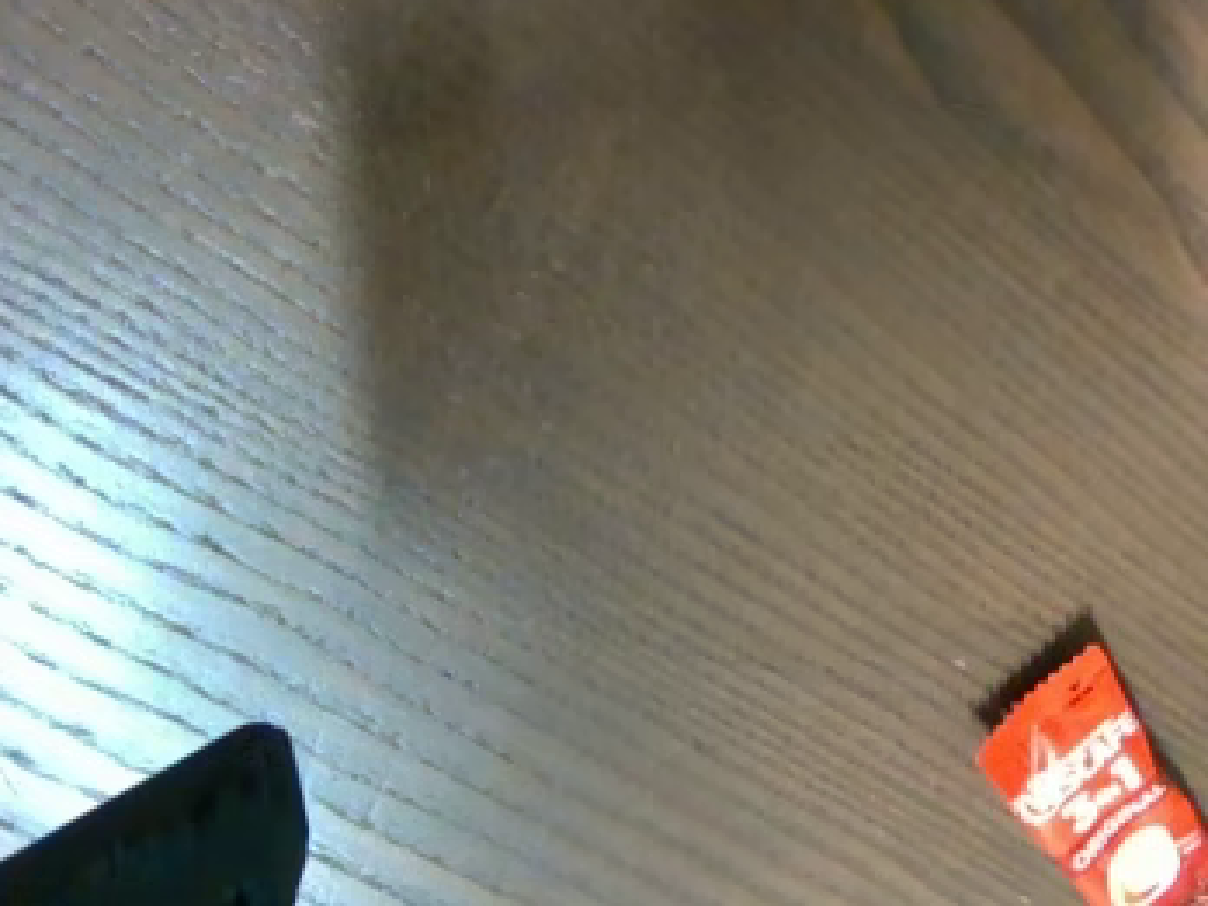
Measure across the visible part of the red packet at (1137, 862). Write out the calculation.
Real size ≈ 3.1 cm
Endpoints: (1082, 894), (1202, 825)
Apparent size = √((1202 - 1082)² + (894 - 825)²) = 138 px
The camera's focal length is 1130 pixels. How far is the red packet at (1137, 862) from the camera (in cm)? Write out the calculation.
Distance from the camera = focal length × real size / apparent size = 1130 × 3.1 / 138 = 25.4 cm
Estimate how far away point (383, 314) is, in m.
0.176
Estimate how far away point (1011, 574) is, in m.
0.222
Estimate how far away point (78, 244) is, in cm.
16.1
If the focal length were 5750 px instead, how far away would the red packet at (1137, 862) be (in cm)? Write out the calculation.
Distance from the camera = focal length × real size / apparent size = 5750 × 3.1 / 138 = 129.2 cm
